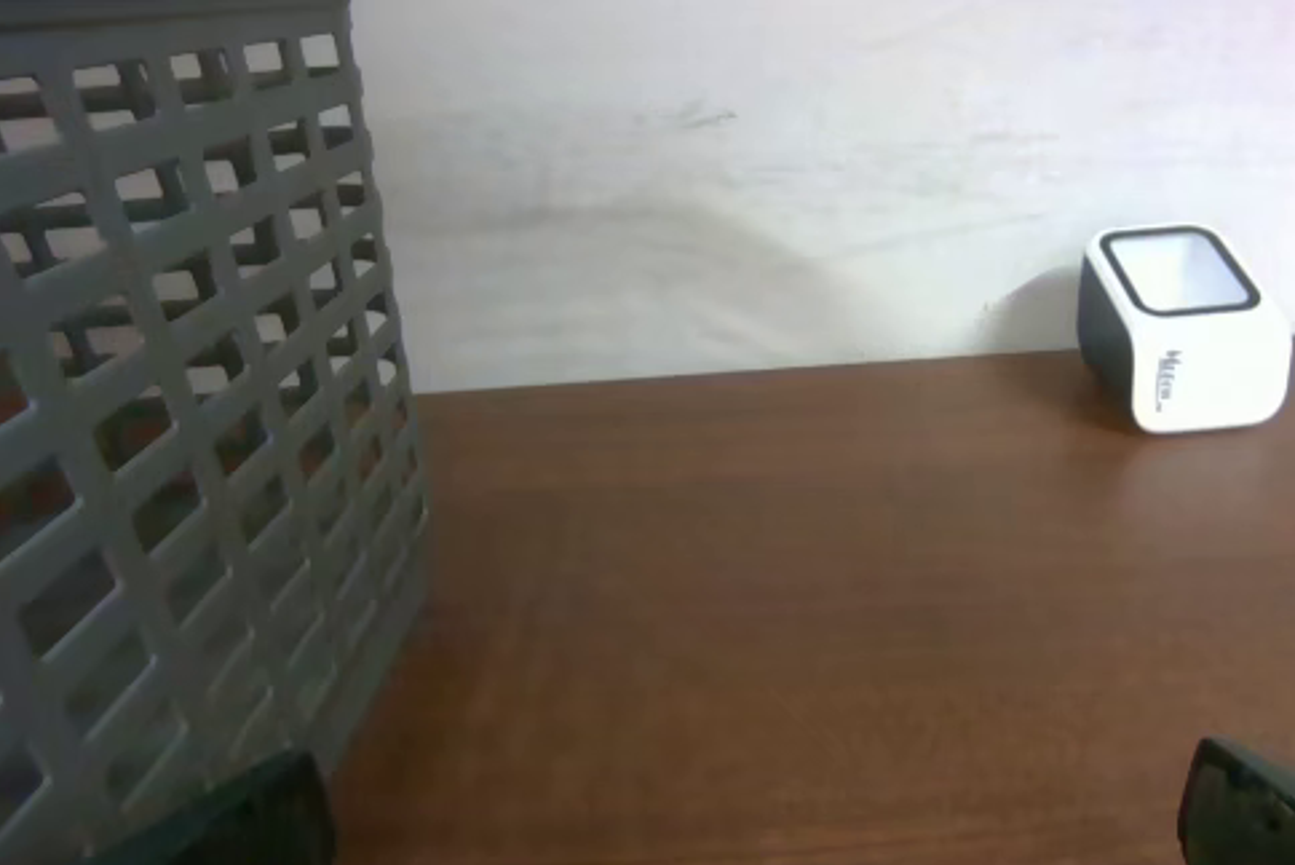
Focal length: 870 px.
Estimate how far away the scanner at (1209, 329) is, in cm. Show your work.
True size ≈ 11.9 cm
Opposite edges: (1076, 329), (1288, 329)
Apparent size = 1288 − 1076 = 212 px
Depth = focal length × true size / apparent size = 870 × 11.9 / 212 = 48.8 cm
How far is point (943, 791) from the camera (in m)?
0.301
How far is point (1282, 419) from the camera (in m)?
0.514
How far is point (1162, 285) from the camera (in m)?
0.512
